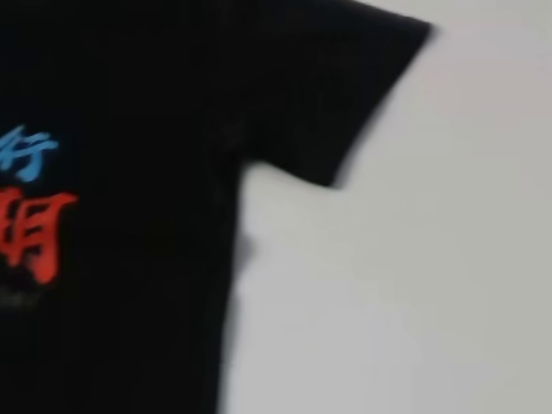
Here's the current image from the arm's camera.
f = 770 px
<question>Depth reading at the spot at 324,121, in centimetres?</question>
<answer>53.1cm.</answer>
<question>What is the depth value of the spot at 429,223, in centimetres?</question>
<answer>49.2cm.</answer>
<question>How far does the camera sit from the spot at 286,238, in centimetres?</question>
<answer>48.6cm.</answer>
<question>Camera-to-spot at 488,316 range, in centimetres?</question>
<answer>46.0cm.</answer>
<question>Estimate how far from the lens the spot at 152,262 is. [centimetres]</question>
<answer>47.5cm.</answer>
<question>Guess how far the spot at 115,359 is from the lens. [centimetres]</question>
<answer>44.4cm.</answer>
<question>depth from camera for the spot at 551,176
[centimetres]</question>
<answer>51.1cm.</answer>
<question>Not the pixel distance, the real one: how far is the spot at 286,238 from the spot at 551,176, in centimetres?</question>
<answer>17.9cm.</answer>
